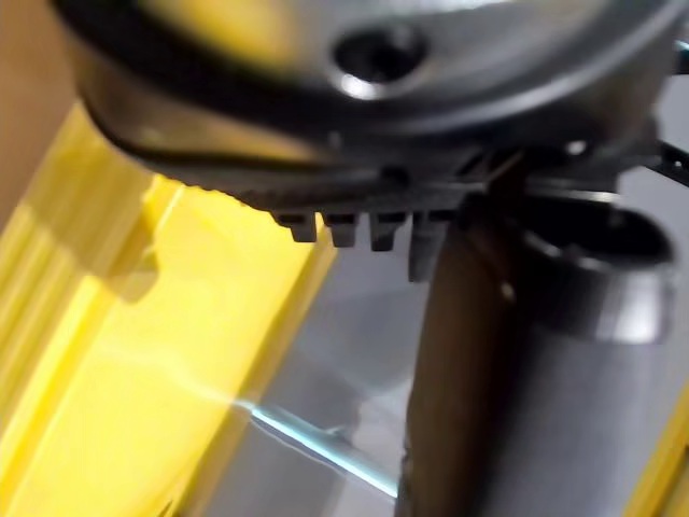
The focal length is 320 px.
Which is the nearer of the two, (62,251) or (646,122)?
(646,122)

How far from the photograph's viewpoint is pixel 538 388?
4.9cm

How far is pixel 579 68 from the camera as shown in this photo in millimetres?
41

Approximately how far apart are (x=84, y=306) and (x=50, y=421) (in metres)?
0.06

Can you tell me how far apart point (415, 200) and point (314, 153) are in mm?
30

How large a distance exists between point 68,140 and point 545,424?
19.5cm

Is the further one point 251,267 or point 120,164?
point 251,267

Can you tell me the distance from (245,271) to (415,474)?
9.01 inches

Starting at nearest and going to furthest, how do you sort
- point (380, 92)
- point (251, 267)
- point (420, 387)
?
point (380, 92) < point (420, 387) < point (251, 267)

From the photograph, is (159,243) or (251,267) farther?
(251,267)

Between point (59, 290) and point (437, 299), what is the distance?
167 mm

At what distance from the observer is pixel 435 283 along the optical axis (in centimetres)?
6.9

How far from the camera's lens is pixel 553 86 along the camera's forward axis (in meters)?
0.04

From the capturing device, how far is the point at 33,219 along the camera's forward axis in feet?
0.47

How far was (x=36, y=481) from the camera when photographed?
0.531 feet

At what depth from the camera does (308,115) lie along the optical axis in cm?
4.6

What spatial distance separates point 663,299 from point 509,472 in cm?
3.5

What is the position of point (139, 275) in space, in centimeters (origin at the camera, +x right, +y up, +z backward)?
(-10.9, 0.0, -16.0)

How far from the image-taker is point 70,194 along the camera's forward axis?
0.14 m

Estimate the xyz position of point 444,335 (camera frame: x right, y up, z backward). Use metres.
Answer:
(0.017, -0.012, -0.065)

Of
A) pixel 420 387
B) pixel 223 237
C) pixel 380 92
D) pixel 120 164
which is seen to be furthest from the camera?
pixel 223 237

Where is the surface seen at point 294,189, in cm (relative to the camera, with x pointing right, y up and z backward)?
(-1.3, 1.7, -6.3)

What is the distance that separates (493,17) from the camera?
0.134 ft
